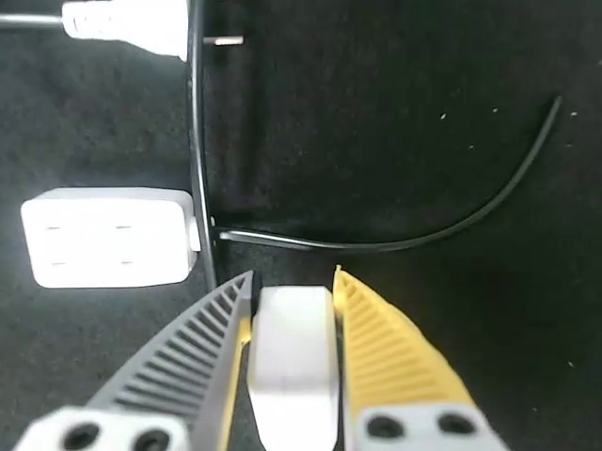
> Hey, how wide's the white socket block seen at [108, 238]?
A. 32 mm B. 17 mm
A.
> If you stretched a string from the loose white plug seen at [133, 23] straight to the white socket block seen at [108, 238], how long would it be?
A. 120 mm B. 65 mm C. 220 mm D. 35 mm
B.
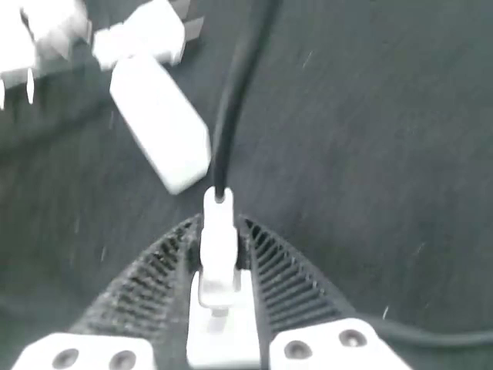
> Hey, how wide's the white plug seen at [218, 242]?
13 mm
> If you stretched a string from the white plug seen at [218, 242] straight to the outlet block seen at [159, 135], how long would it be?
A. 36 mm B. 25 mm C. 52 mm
C.
